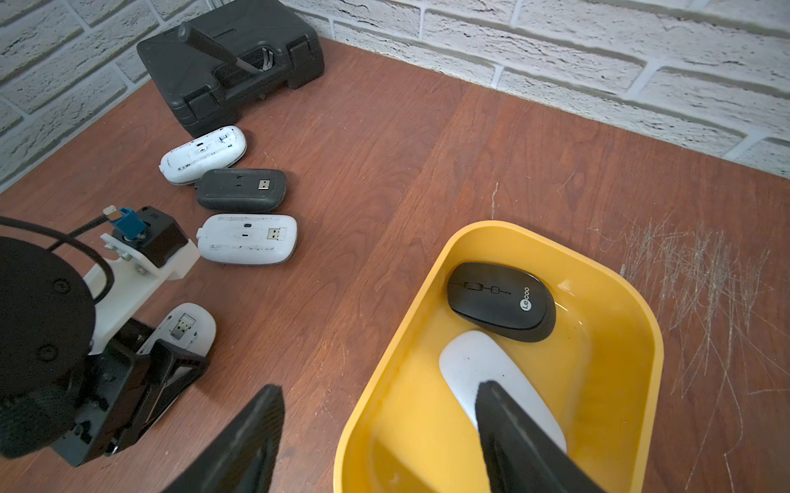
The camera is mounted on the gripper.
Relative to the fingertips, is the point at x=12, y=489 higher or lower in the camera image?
Lower.
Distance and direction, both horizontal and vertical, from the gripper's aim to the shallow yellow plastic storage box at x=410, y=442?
Right: 2.3cm and down: 15.6cm.
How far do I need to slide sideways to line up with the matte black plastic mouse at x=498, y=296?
Right: 10.4cm.
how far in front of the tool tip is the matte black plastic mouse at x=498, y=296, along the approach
14.1cm.
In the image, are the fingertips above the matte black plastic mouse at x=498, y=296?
No.
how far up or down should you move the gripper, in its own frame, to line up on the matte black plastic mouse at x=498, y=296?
Down: 6.5cm.
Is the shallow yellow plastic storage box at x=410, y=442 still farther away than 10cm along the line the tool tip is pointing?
No.
